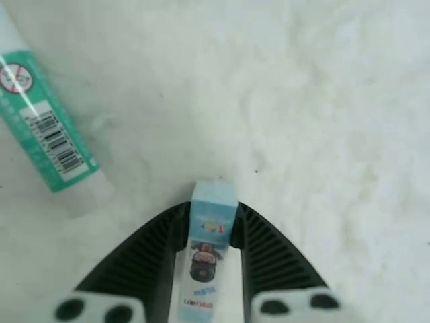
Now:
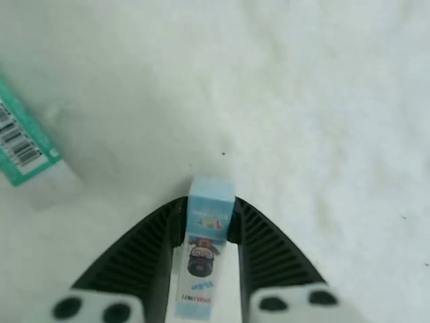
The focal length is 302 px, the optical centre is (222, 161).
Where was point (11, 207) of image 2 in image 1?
[44, 211]
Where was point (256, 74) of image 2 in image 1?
[294, 96]
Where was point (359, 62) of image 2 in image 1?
[394, 89]
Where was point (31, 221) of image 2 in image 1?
[62, 225]
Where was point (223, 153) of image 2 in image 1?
[256, 171]
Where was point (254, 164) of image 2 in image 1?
[284, 181]
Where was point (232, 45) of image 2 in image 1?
[273, 68]
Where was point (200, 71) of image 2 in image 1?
[239, 91]
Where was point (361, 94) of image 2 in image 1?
[393, 120]
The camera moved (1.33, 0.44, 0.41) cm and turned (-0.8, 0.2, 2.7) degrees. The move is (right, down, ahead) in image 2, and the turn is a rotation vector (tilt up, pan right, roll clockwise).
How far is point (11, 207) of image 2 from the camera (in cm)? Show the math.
Match in image 1: (44, 211)
Lens distortion: small
Corrected for the turn = (44, 211) rotated by (0.8, -0.2, -2.7) degrees = (45, 215)
Disparity in x = 45 - 11 = 34 px
Pixels from centre = 45 - 222 = -177 px
Depth = (focal length * move right - pixels from centre * move ahead) / disparity = (302 * 1.33 - (-177) * 0.41) / 34 = (401.66 - (-72.57)) / 34 = 474.23 / 34 = 13.9 cm
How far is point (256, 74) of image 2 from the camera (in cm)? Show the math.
Match in image 1: (294, 96)
Lens distortion: small
Corrected for the turn = (294, 96) rotated by (0.8, -0.2, -2.7) degrees = (290, 88)
Disparity in x = 290 - 256 = 34 px
Pixels from centre = 290 - 222 = 68 px
Depth = (focal length * move right - pixels from centre * move ahead) / disparity = (302 * 1.33 - 68 * 0.41) / 34 = (401.66 - 27.88) / 34 = 373.78 / 34 = 11.0 cm
